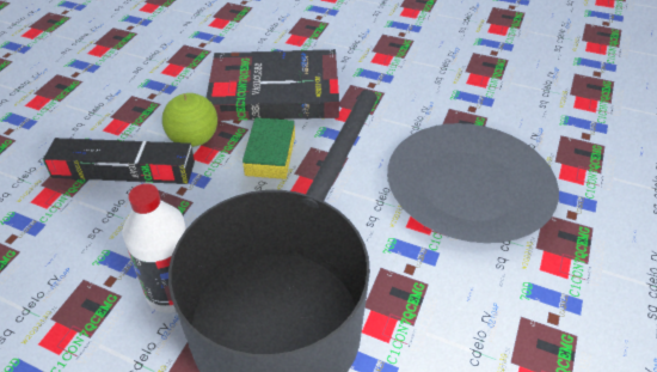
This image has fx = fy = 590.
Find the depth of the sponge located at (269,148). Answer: 32.6 inches
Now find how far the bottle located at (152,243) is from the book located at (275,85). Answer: 16.0 inches
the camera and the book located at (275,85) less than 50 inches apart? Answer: yes
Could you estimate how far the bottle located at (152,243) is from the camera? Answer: 23.5 inches
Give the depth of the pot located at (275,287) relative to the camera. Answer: 27.7 inches
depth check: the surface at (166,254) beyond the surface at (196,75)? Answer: no
